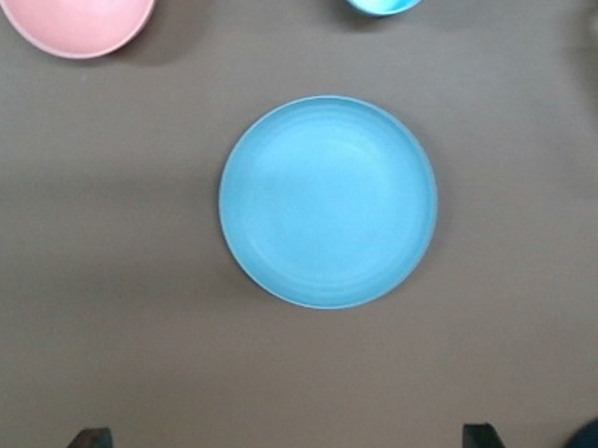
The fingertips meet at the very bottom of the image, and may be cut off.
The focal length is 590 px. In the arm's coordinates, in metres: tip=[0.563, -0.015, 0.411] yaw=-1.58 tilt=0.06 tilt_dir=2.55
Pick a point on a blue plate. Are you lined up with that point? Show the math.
Blue plate: pixel (328, 184)
Spot straight below the gripper: (327, 209)
Offset right in the picture ≈ 0.000 m
Offset up in the picture ≈ 0.024 m
Picture right, in the arm's axes = (cos(yaw), sin(yaw)) = (cos(-1.58), sin(-1.58)) = (-0.009, -1.000)
Picture up, in the arm's axes = (-sin(yaw), cos(yaw)) = (1.000, -0.009)
Move = offset right × picture right + offset up × picture up = 0.000 × (-0.009, -1.000) + 0.024 × (1.000, -0.009) = (0.024, 0.000) m
Target = tip + move = (0.563, -0.015) + (0.024, 0.000) = (0.587, -0.015) m
Length of the move = √(0.024² + 0.000²) = 0.024 m
Lined up (within 0.02 m)? 0.024 ≥ 0.02, so no
